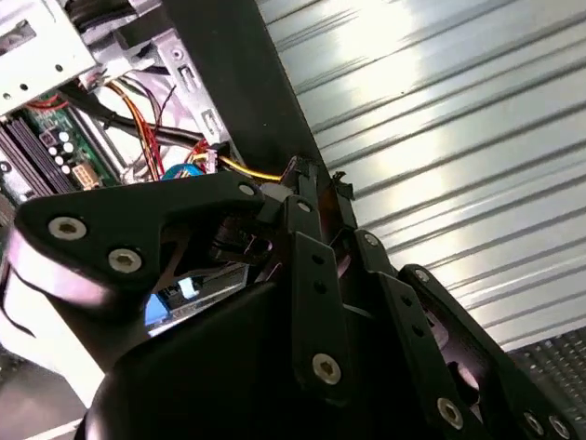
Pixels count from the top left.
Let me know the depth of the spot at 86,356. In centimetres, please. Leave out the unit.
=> 6.4
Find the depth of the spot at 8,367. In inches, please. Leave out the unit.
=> 17.0
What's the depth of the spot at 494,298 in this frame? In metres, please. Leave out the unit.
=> 0.453
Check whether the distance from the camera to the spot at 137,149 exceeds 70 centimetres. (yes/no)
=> No
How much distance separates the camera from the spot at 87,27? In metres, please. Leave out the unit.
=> 0.178
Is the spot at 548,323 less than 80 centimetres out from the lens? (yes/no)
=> Yes
